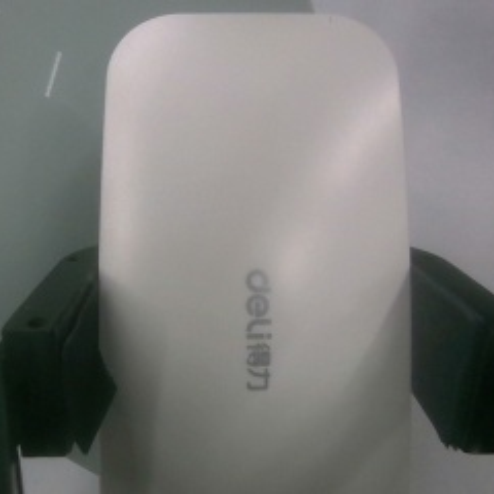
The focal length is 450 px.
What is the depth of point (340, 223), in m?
0.084
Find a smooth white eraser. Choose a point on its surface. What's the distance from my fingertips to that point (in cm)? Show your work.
Where the fingertips would meet: pixel (242, 276), depth ≈ 11.4 cm
Smooth white eraser: pixel (252, 256), depth ≈ 8.2 cm
Forward = object depth - fingertip depth = 8.2 - 11.4 = -3.2 cm
Right of the fingertips ≈ -0.1 cm
Down from the fingertips ≈ -0.6 cm
Straight-line distance = √(forward² + right² + down²) = √((-3.2)² + (-0.1)² + (-0.6)²) = 3.3 cm
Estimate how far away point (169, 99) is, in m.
0.088
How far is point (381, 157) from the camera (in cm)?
8.7
